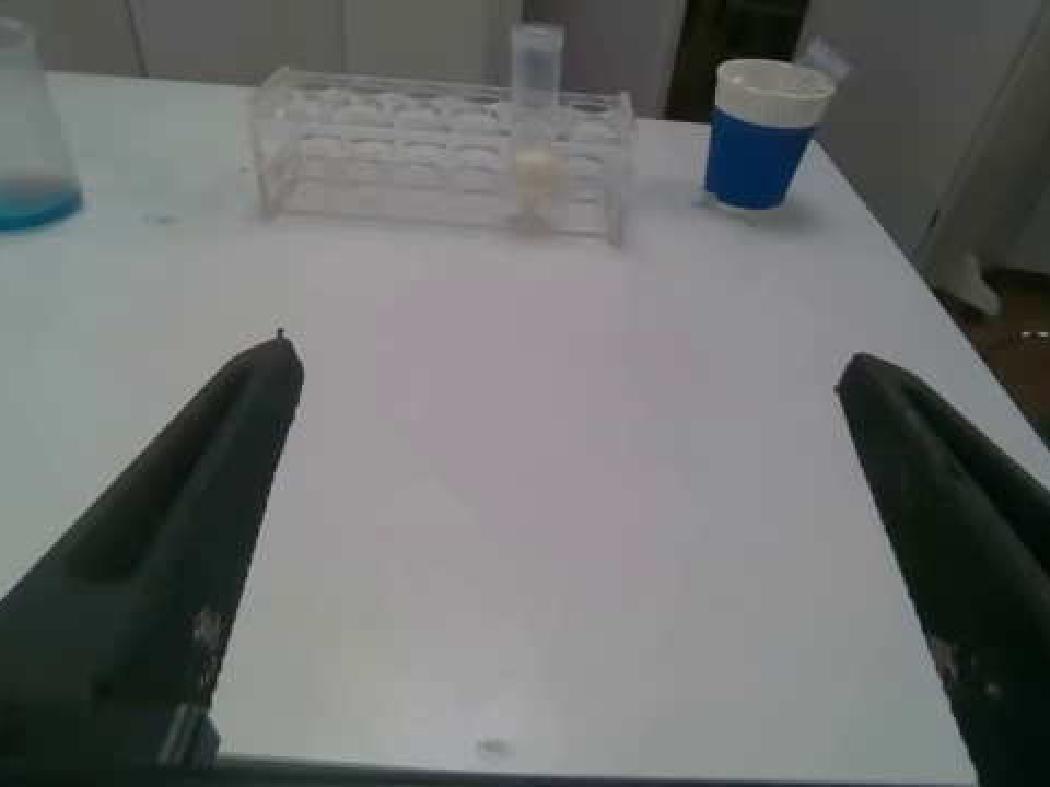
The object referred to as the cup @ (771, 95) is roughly 10.1 cm long.
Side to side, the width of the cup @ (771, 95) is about 6.5 cm.
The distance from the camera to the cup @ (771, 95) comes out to 45.1 cm.
